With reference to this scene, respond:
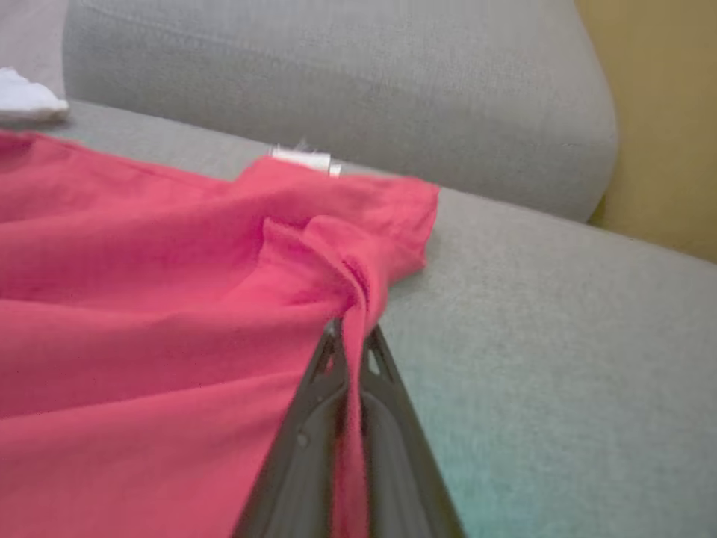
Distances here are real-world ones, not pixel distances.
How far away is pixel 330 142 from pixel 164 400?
292 millimetres

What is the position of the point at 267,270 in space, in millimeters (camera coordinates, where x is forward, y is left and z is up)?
(140, 35, -1)

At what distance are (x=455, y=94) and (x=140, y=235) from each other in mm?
300

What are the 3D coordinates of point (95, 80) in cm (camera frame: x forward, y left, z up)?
(33.3, 23.9, 17.2)

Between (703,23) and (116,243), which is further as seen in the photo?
(703,23)

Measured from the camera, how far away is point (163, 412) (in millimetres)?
99

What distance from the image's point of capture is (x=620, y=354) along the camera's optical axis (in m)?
0.168

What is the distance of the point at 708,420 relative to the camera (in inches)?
6.23

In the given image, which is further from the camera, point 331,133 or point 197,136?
point 331,133

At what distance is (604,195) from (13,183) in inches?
20.56

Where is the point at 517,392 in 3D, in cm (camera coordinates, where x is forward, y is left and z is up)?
(14.1, -6.2, -4.8)

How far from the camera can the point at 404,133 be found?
0.345 meters

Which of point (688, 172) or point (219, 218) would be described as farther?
point (688, 172)

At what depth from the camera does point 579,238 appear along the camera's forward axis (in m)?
0.222

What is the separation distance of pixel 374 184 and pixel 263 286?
77 mm

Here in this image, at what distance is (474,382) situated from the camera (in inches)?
5.46

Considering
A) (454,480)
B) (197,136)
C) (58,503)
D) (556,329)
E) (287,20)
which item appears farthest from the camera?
(287,20)

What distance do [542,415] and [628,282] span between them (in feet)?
0.377

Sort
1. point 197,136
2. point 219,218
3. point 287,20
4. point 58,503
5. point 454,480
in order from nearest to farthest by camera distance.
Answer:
1. point 58,503
2. point 454,480
3. point 219,218
4. point 197,136
5. point 287,20

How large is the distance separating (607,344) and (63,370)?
212 millimetres

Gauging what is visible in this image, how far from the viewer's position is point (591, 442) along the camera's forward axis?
13.6cm

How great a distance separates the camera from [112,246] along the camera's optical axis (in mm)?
125

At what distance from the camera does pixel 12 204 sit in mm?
132
